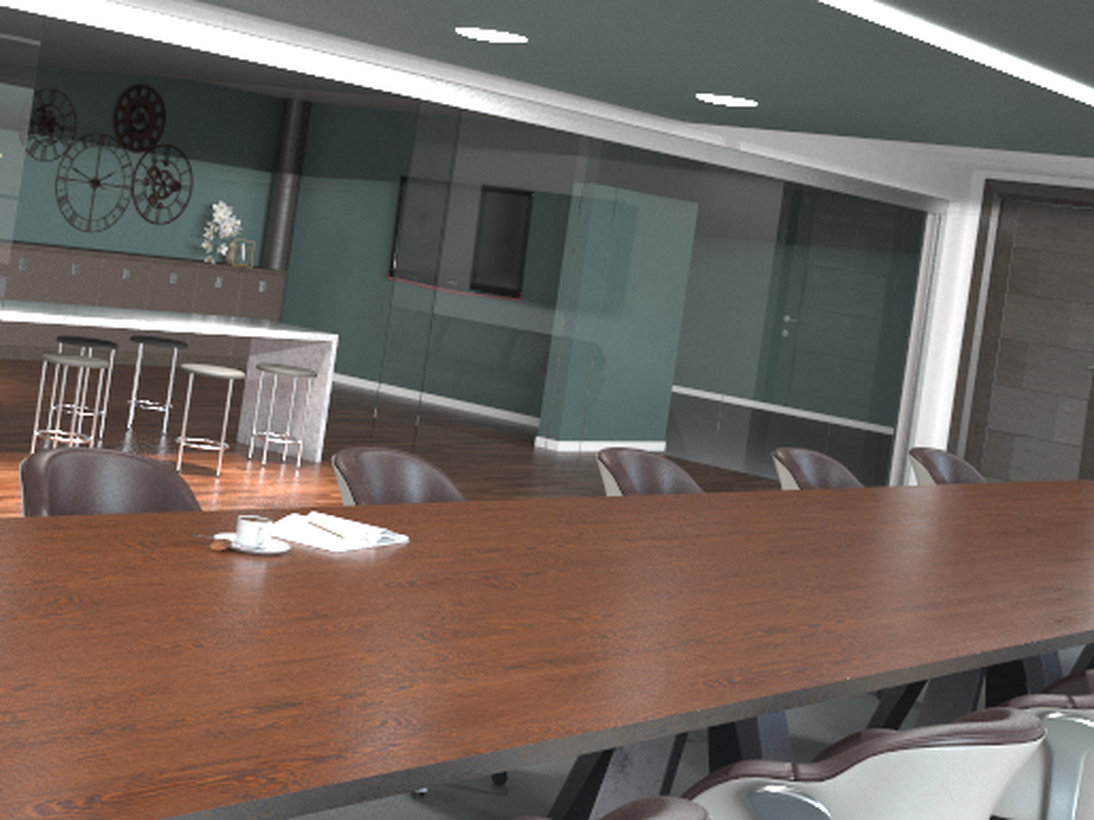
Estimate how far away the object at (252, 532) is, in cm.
356.6
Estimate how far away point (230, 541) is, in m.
3.52
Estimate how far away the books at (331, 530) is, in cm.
382.1
